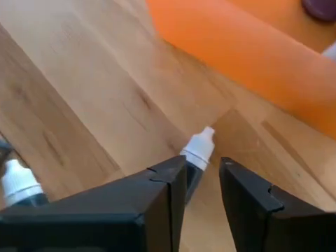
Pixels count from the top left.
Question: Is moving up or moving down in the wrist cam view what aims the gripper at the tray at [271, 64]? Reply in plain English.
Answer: Shift up, then it points at the tray at [271, 64].

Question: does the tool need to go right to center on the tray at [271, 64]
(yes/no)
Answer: Yes

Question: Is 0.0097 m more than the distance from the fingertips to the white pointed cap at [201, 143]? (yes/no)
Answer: No

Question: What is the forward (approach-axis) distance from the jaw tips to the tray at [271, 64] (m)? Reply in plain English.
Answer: That'd be 0.023 m.

